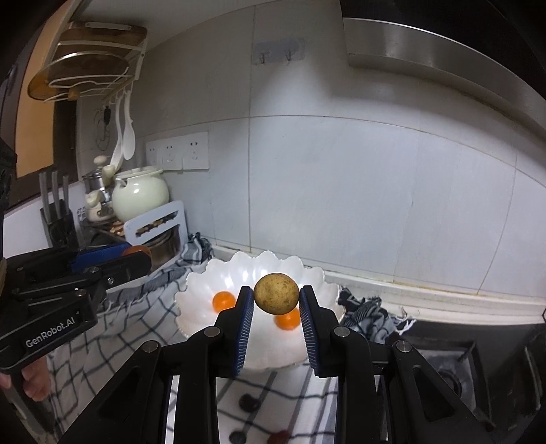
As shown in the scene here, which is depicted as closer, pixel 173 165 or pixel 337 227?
pixel 337 227

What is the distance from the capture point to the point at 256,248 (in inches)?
19.82

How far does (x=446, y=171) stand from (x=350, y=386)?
1.322 ft

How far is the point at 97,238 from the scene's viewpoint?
51.8cm

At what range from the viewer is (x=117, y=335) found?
0.926 ft

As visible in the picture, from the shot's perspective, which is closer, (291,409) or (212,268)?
(291,409)

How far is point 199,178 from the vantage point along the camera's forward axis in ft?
1.590

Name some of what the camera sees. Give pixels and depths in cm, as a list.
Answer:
- white scalloped bowl (309, 273): 42.2 cm
- round tan fruit (276, 293): 11.6 cm

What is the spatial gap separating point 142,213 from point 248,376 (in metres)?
0.382

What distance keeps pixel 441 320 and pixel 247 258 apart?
0.467 m

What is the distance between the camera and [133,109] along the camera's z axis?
47.8 cm

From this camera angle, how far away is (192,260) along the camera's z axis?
1.620ft

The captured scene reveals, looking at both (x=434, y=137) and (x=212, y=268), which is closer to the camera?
(x=434, y=137)

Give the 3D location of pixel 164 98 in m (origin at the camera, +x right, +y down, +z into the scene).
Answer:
(-0.308, -0.375, 0.428)

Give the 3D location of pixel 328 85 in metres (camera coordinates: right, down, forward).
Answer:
(0.095, -0.271, 0.303)

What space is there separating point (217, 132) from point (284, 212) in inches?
9.30

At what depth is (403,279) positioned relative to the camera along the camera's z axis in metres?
0.390

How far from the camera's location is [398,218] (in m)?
0.352
